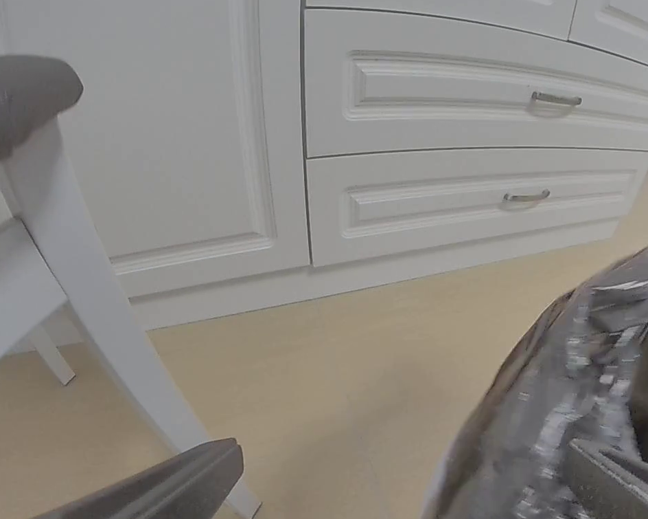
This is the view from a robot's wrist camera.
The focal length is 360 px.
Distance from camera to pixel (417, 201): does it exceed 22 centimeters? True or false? true
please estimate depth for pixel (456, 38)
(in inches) 15.4 inches
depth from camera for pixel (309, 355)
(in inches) 21.2 inches
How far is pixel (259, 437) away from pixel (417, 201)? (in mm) 411 millimeters
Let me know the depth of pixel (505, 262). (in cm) 68.6 centimeters
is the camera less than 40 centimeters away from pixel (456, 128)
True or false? false
